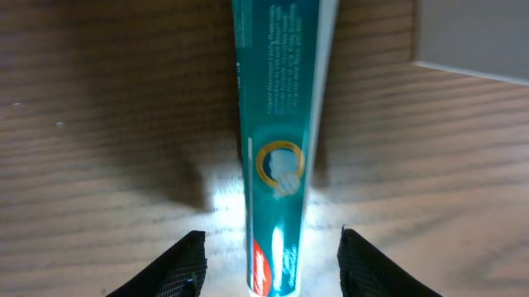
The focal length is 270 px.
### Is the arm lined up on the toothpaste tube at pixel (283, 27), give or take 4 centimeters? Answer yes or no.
No.

